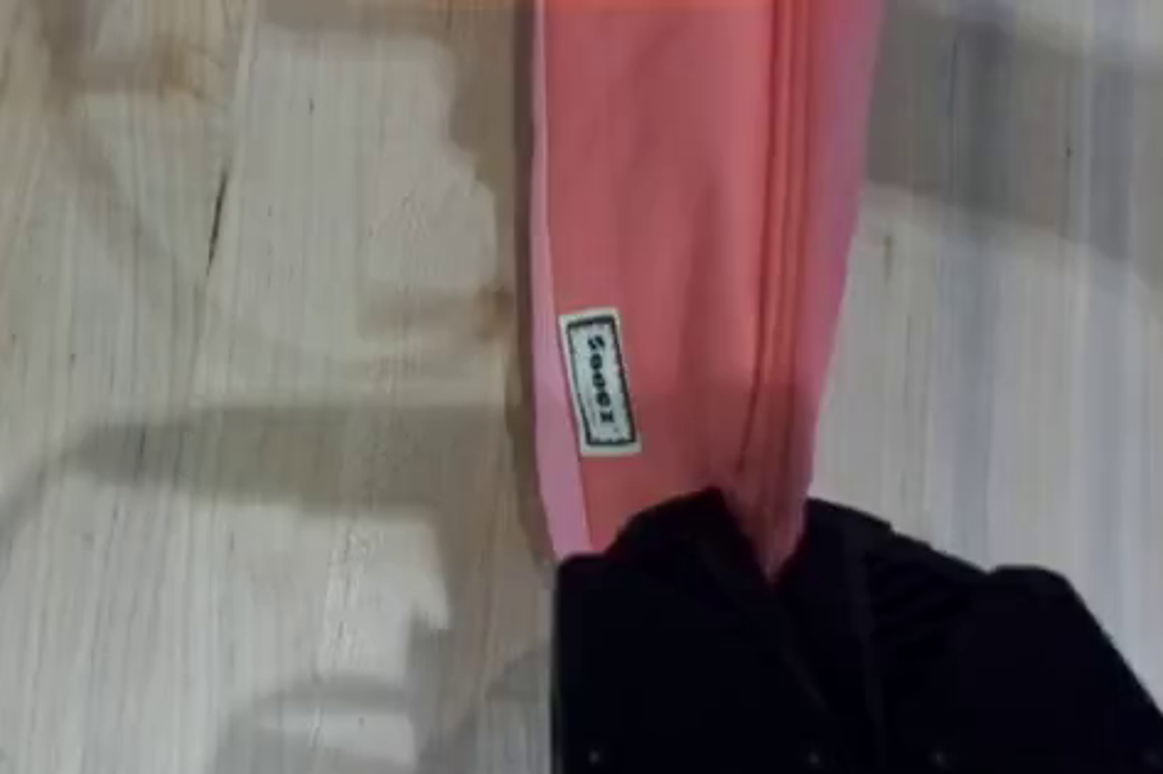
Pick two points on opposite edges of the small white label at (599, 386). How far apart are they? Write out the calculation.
True size ≈ 3.4 cm
Opposite edges: (588, 314), (611, 454)
Apparent size = √((611 - 588)² + (454 - 314)²) = 142 px
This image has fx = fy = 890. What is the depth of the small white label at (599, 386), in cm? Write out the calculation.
Depth = focal length · true size / apparent size = 890 · 3.4 / 142 = 21.3 cm
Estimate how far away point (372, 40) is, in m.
0.277
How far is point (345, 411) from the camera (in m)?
0.266
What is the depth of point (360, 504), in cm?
26.4
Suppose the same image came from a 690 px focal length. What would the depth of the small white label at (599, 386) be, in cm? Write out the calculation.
Depth = focal length · true size / apparent size = 690 · 3.4 / 142 = 16.5 cm
